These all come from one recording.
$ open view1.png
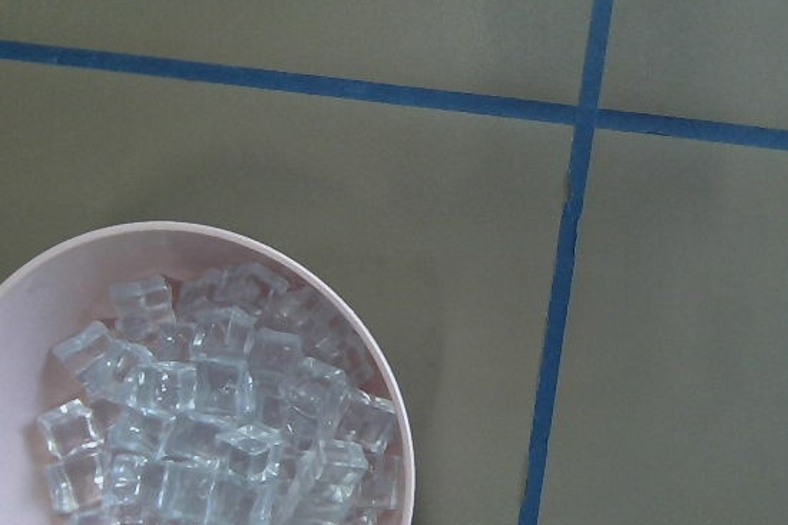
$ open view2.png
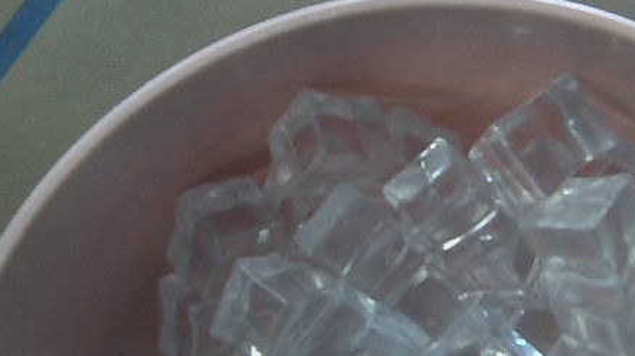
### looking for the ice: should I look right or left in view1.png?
left

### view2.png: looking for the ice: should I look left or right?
right

